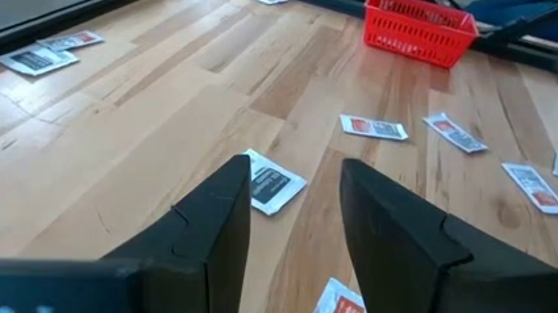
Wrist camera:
Q1. Robot, how far forward along the gripper's axis is the thin white packet at pixel <278, 186> from your fingertips? No need to be exact.
A1. 19cm.

Q2. how far to strafe and how far to raise or lower to aim at the thin white packet at pixel <278, 186>
No need to be exact.
A2. Left 0cm; down 11cm.

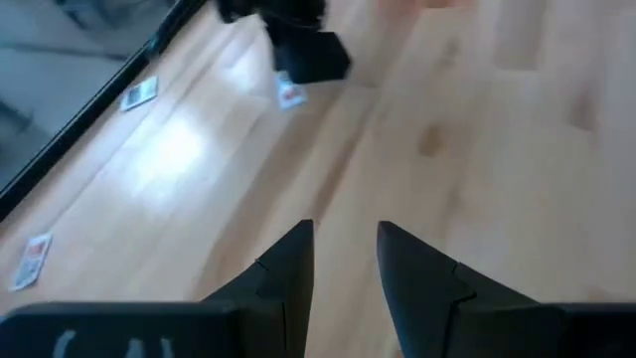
Q3. Robot, how far forward along the gripper's axis is the small white packet at pixel <38, 244> from your fingertips? No need to be exact.
A3. 22cm.

Q4. how far to strafe and how far to raise or lower to aim at the small white packet at pixel <38, 244>
No need to be exact.
A4. Left 33cm; down 13cm.

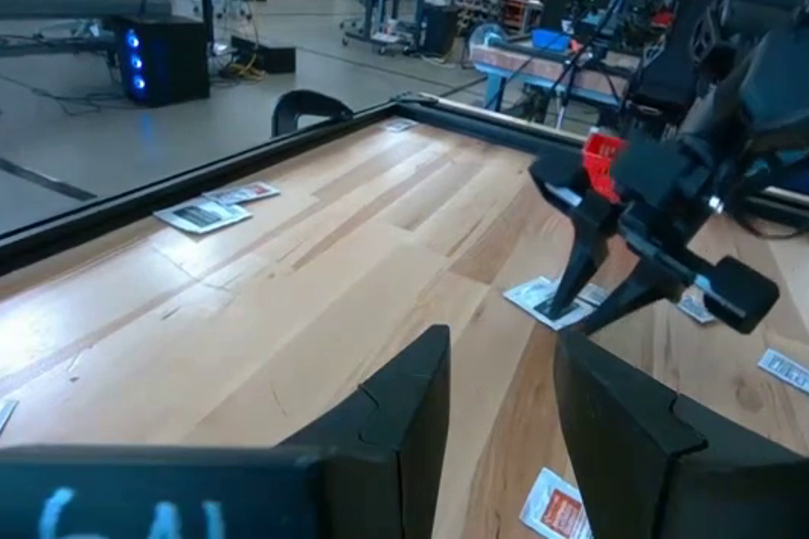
Q5. Robot, how far forward along the gripper's axis is the red-printed packet at pixel <552, 513> from your fingertips? No need to be exact.
A5. 9cm.

Q6. how far to strafe and how far to raise or lower to aim at the red-printed packet at pixel <552, 513>
No need to be exact.
A6. Right 3cm; down 14cm.

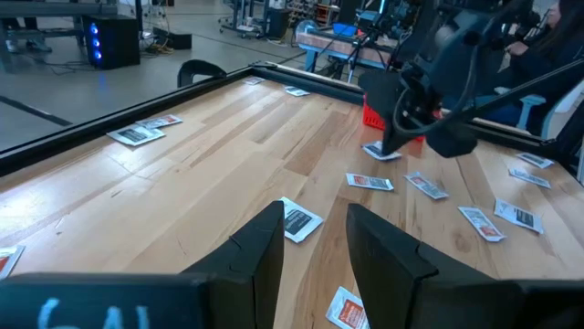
Q7. Robot, how far forward along the gripper's axis is the thin white packet at pixel <473, 214> from your fingertips? No need to be exact.
A7. 25cm.

